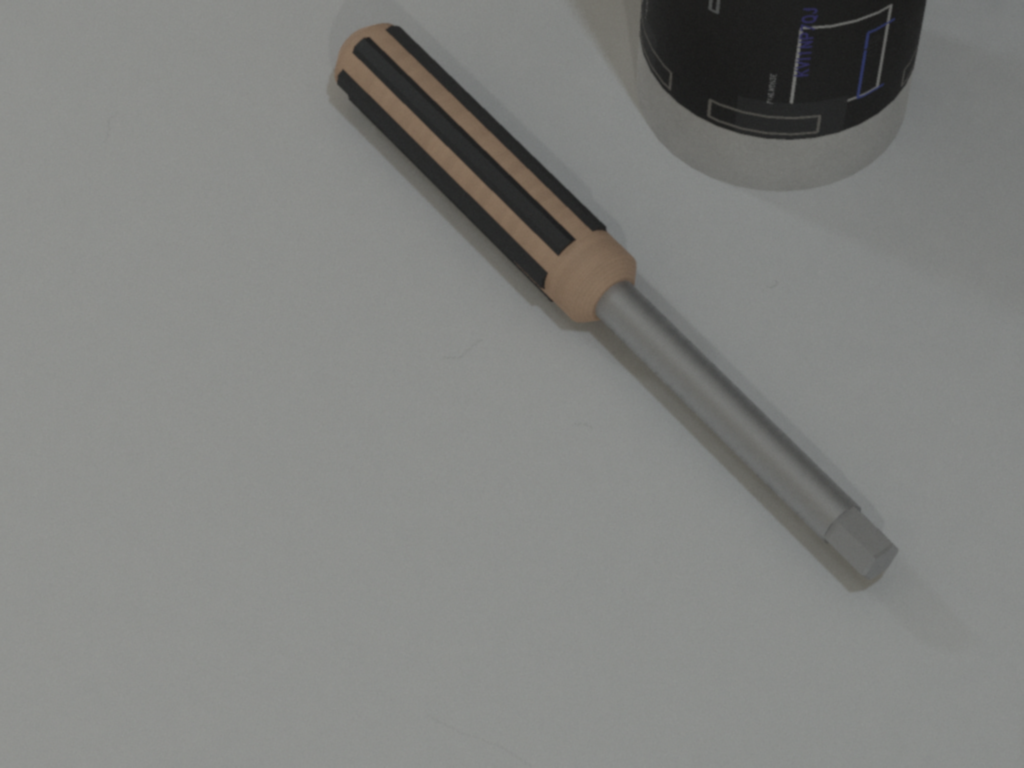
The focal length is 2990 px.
[request] How much distance lies between the screwdriver located at (580, 265) and the spot at pixel (476, 113), point to point (cm)? Number only.
[reply] 4.0
[request] At what distance from the camera does the screwdriver located at (580, 265) appear (cm)? Number only.
[reply] 53.4
[request] Please report the distance between the lens and the spot at pixel (634, 288). (in cm) Number only.
[reply] 53.6
[request] Guess how far the spot at pixel (815, 90) is from the lens. (in cm) Number only.
[reply] 54.3
[request] Camera distance of the spot at pixel (571, 250) (cm)? Number only.
[reply] 53.6
[request] Where along the depth axis is the spot at pixel (978, 654), counting from the camera (cm)? Number only.
[reply] 50.6
[request] how far is it the spot at pixel (815, 90) to the spot at pixel (978, 654)
(in cm) Number only.
[reply] 10.8
